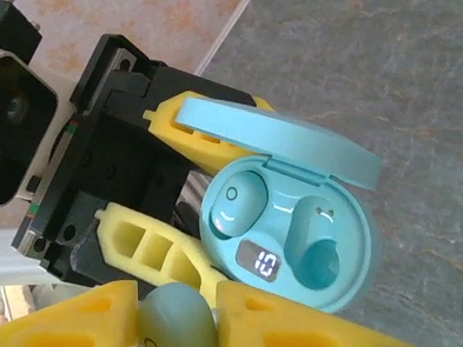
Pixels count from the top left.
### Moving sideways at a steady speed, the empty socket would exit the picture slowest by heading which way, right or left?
Left.

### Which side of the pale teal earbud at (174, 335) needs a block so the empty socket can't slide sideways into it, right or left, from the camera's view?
Right.

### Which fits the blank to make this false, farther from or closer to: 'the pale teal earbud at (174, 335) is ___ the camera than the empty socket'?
Farther from.

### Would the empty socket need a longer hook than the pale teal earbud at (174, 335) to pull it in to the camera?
Yes.

